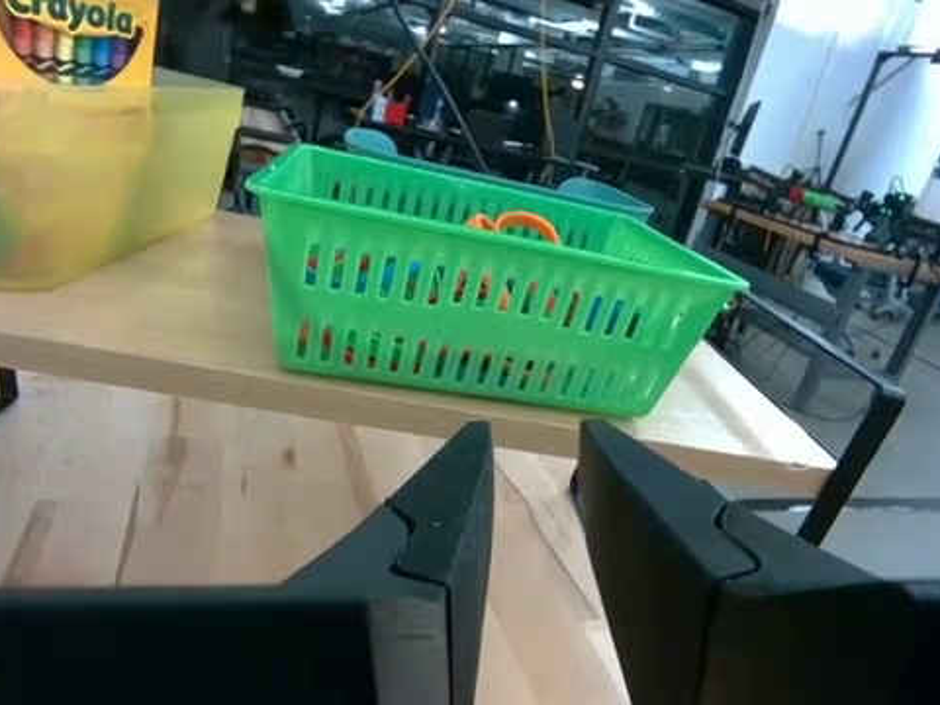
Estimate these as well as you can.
Q1. Determine the left-right offset of the green basket seen at x=423, y=302 from the fingertips. Tell me briefly.
A1. 29 mm left or so.

Q2. How far is the green basket seen at x=423, y=302 in front of your fingers, counting only the direction they point? Tell me briefly.
A2. Roughly 88 mm.

Q3. How far are the pincers' tips from the wooden board seen at x=153, y=326? Tell me briefly.
A3. 163 mm from the fingertips.

